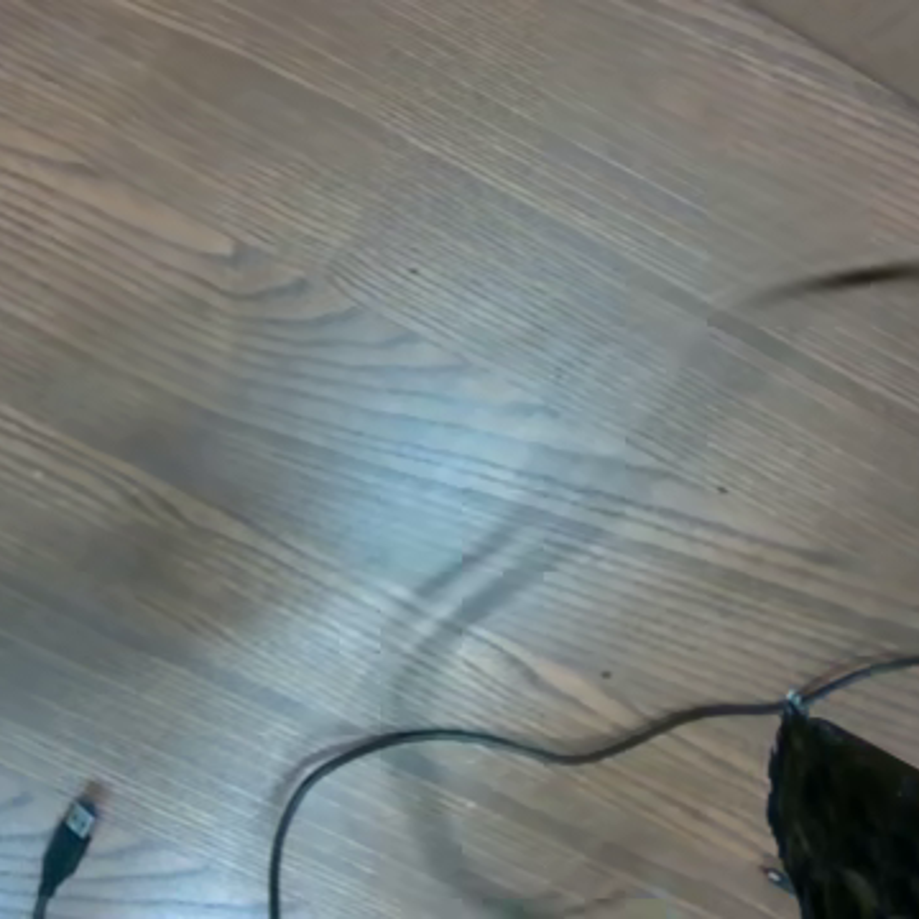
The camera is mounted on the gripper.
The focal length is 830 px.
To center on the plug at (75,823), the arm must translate left.
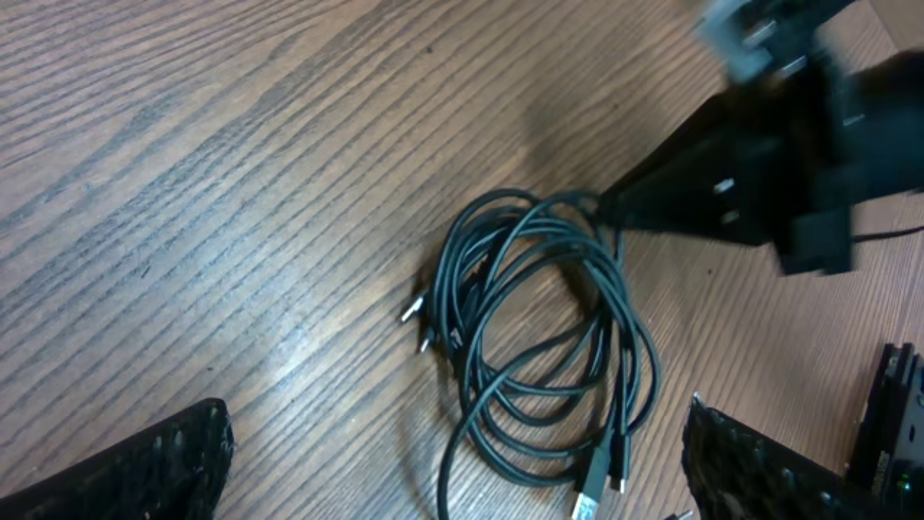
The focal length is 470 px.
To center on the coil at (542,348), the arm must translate right.
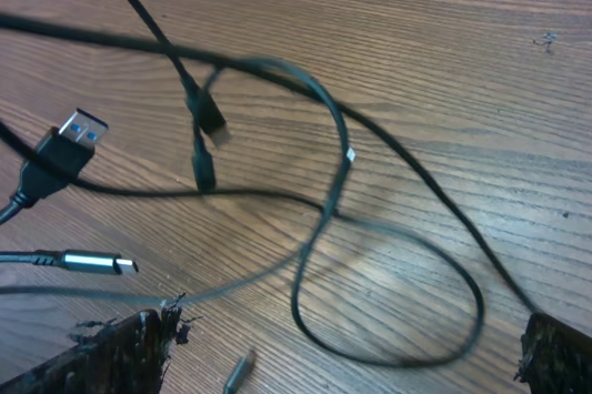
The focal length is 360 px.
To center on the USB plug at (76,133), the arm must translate left.
